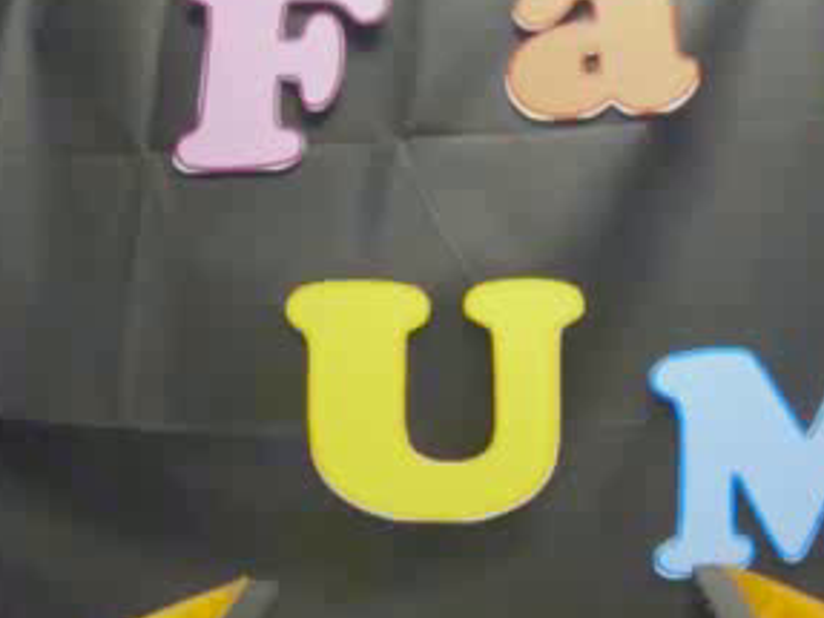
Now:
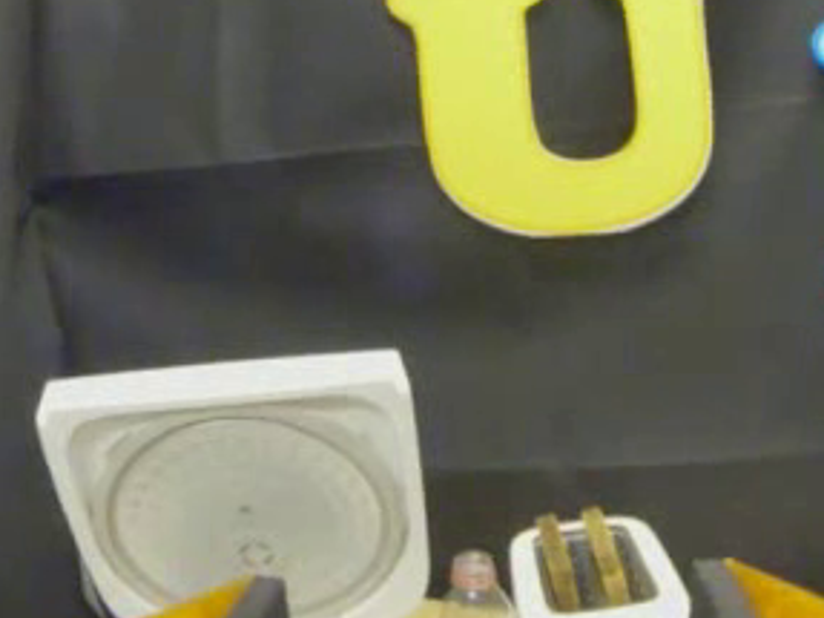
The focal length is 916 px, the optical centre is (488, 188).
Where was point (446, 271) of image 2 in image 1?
[316, 541]
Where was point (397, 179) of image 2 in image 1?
[279, 462]
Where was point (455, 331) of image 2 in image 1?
[322, 590]
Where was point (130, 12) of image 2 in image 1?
[47, 269]
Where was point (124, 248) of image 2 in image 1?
[20, 485]
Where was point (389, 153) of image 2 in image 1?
[273, 440]
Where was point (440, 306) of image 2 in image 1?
[309, 568]
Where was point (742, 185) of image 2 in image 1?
[581, 488]
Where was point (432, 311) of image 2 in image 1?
[301, 572]
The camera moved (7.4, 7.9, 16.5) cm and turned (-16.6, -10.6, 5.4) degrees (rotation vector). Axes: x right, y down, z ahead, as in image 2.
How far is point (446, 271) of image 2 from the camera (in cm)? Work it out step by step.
Match in image 1: (316, 541)
Lens distortion: too large to triangulate
Depth ≈ 100.6 cm
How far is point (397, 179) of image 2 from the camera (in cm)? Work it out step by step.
Match in image 1: (279, 462)
Lens distortion: too large to triangulate
Depth ≈ 101.5 cm
